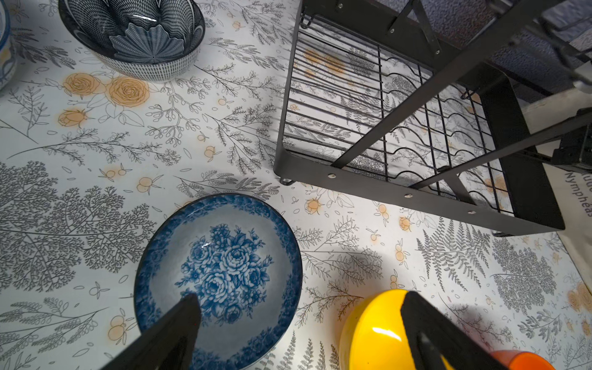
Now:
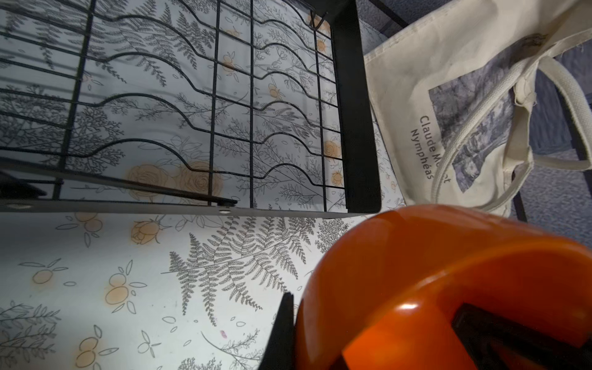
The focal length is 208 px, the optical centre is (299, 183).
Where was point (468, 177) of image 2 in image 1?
out of view
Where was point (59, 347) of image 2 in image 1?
[384, 275]
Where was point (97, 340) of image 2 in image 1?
[396, 277]
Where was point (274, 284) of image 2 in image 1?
[471, 276]
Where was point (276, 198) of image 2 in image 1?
hidden
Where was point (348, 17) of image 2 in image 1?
[503, 93]
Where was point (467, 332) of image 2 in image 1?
out of view
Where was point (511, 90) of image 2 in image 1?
out of view
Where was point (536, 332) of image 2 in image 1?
out of view
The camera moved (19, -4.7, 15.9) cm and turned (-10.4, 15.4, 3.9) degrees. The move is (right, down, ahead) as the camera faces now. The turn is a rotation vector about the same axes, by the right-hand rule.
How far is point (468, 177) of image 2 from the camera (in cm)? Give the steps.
In image 1: out of view, so can't triangulate
Estimated depth ≈ 32.9 cm
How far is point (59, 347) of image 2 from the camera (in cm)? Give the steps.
In image 1: (384, 275)
Lens distortion: small, but non-square pixels can throw off triangulation
Estimated depth ≈ 13.3 cm
